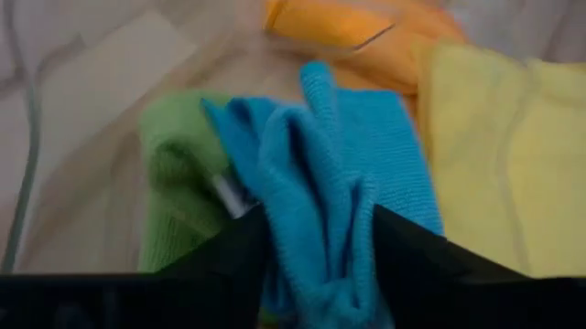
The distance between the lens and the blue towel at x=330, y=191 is 96 millimeters.
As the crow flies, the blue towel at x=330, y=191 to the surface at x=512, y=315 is 58 millimeters.
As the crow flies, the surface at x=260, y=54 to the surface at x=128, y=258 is 146 millimeters.
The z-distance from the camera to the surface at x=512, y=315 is 44 millimeters.
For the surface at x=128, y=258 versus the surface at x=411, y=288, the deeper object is the surface at x=128, y=258.
